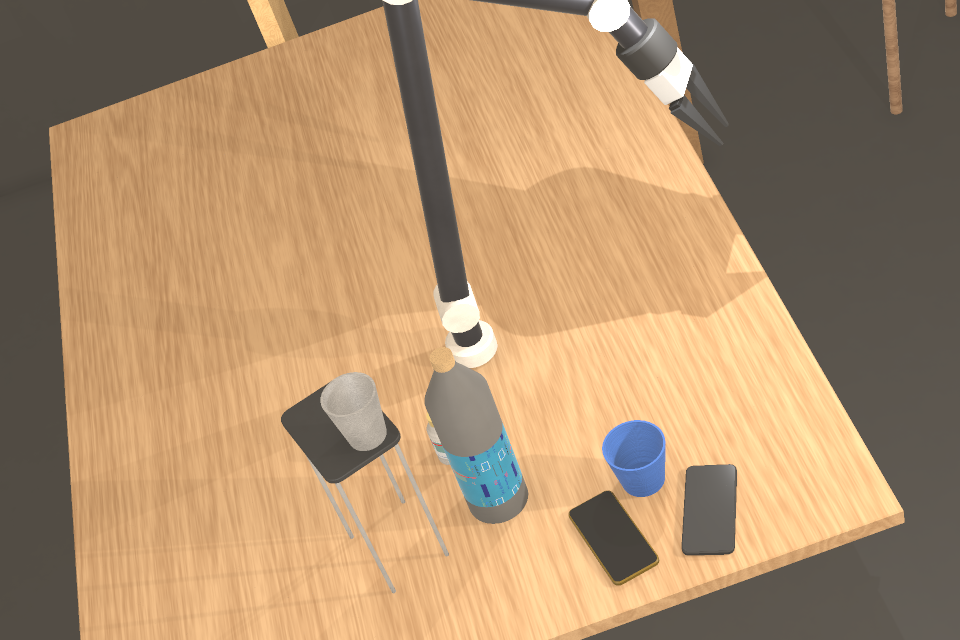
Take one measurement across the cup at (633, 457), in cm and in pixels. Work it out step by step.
Real size ≈ 10.3 cm
Opposite edges: (633, 420), (633, 495)
Apparent size = 495 − 420 = 75 px
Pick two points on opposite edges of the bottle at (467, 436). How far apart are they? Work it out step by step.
Real size ≈ 8.4 cm
Opposite edges: (443, 447), (501, 422)
Apparent size = √((501 − 443)² + (447 − 422)²) = 63 px
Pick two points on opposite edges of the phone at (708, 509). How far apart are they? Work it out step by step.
Real size ≈ 6.8 cm
Opposite edges: (684, 509), (735, 510)
Apparent size = √((735 − 684)² + (510 − 509)²) = 51 px
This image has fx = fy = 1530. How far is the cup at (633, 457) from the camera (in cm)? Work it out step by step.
Depth = focal length × real size ÷ apparent size = 1530 × 10.3 ÷ 75 = 210.1 cm
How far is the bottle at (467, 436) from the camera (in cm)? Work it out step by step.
Depth = focal length × real size ÷ apparent size = 1530 × 8.4 ÷ 63 = 204.0 cm
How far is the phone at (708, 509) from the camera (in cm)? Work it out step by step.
Depth = focal length × real size ÷ apparent size = 1530 × 6.8 ÷ 51 = 204.0 cm
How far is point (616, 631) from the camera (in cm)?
286.4
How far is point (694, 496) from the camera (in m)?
2.092
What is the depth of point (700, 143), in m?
3.733
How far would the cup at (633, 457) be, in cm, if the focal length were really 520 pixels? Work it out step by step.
Depth = focal length × real size ÷ apparent size = 520 × 10.3 ÷ 75 = 71.4 cm
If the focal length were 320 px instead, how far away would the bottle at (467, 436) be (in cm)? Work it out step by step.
Depth = focal length × real size ÷ apparent size = 320 × 8.4 ÷ 63 = 42.7 cm
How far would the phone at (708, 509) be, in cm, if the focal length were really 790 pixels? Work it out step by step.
Depth = focal length × real size ÷ apparent size = 790 × 6.8 ÷ 51 = 105.3 cm
